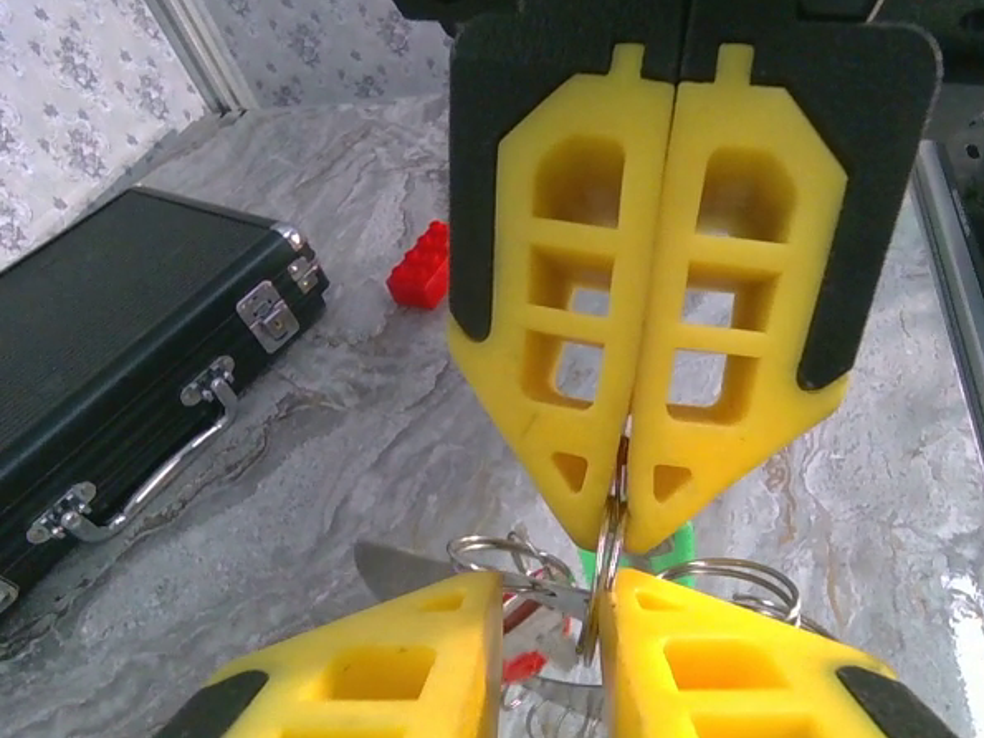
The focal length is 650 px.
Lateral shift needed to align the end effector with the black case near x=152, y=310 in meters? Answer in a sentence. Measured left/right from the fingertips, the black case sits 0.222 m to the left.
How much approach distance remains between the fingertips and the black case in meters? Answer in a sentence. In the gripper's forward direction, the gap from the tips to the black case measures 0.270 m.
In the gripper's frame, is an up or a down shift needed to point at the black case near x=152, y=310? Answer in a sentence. In the gripper's frame, the vertical direction toward the black case near x=152, y=310 is down.
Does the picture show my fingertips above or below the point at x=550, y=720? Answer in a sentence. The fingertips appear above the point at x=550, y=720 in the picture.
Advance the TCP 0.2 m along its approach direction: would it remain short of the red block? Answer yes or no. Yes
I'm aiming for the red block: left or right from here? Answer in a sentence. From the hand's current position, the red block is to the left.
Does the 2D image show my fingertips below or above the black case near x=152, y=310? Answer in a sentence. In the 2D image, the fingertips are below the black case near x=152, y=310.
